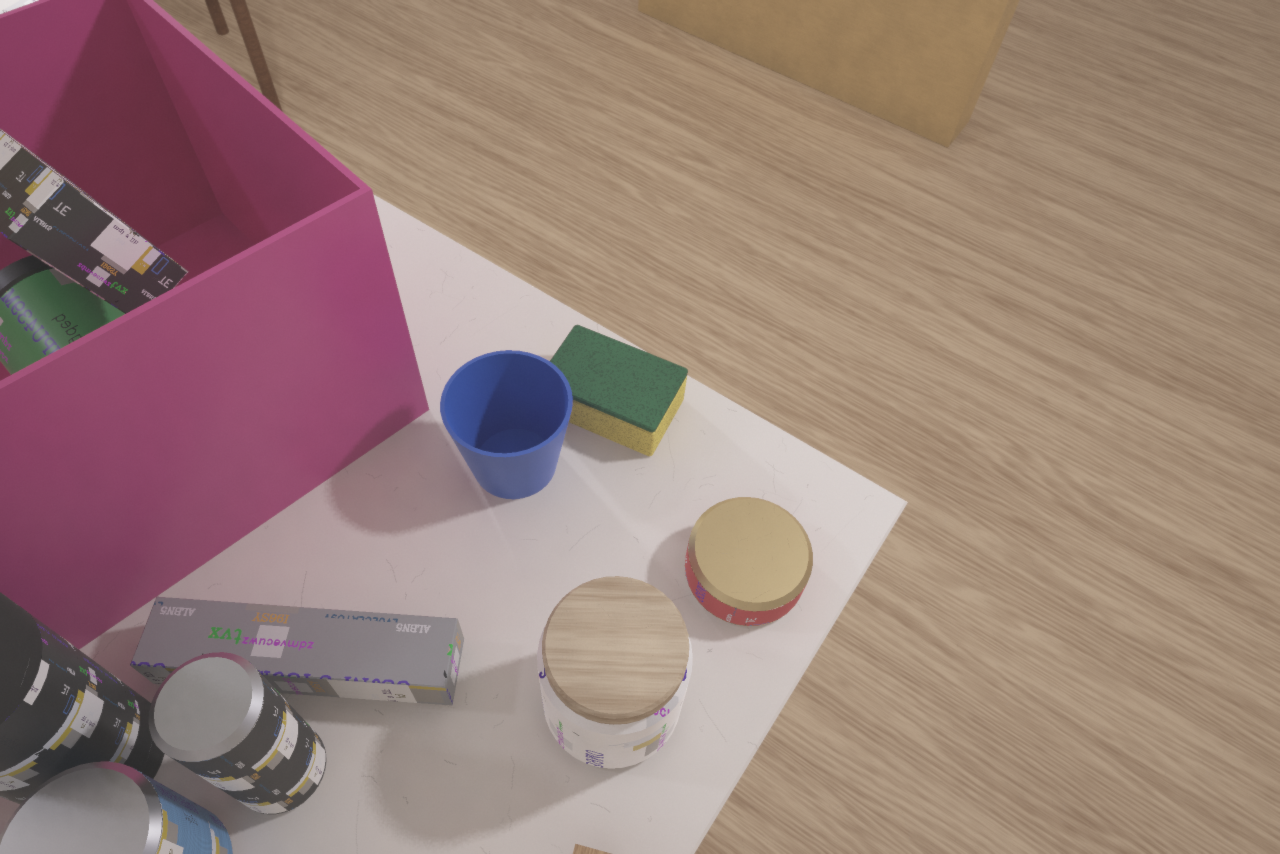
depth to the box near column 310, row 648 - 21 in.
the jar near column 614, row 671 depth (from camera) - 19 in.
the spot at column 322, row 272 camera depth - 20 in.
closer one (the cup near column 508, row 420, the spot at column 1138, row 233) - The cup near column 508, row 420.
the spot at column 783, row 553 depth - 23 in.
farther item, the spot at column 571, row 456 vs the spot at column 1261, row 651 - The spot at column 1261, row 651.
the spot at column 1009, row 125 → the box near column 310, row 648 length - 79 in.
